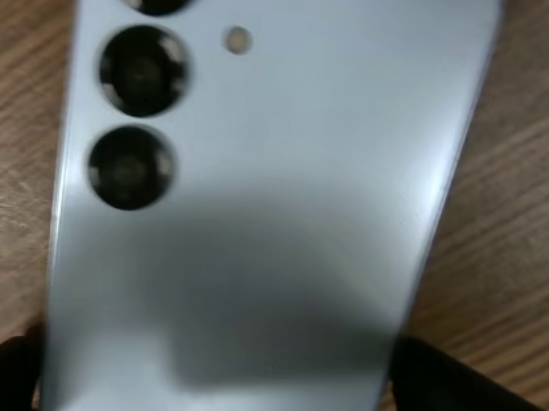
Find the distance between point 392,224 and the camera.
8.7 centimetres
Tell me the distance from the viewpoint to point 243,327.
8.6 centimetres
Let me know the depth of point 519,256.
9.9 centimetres
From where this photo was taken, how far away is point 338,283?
8.8 centimetres
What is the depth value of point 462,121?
8.5 centimetres
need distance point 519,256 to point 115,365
8.9 centimetres
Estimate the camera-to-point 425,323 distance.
10.1 centimetres
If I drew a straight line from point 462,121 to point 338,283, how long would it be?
3.9 centimetres
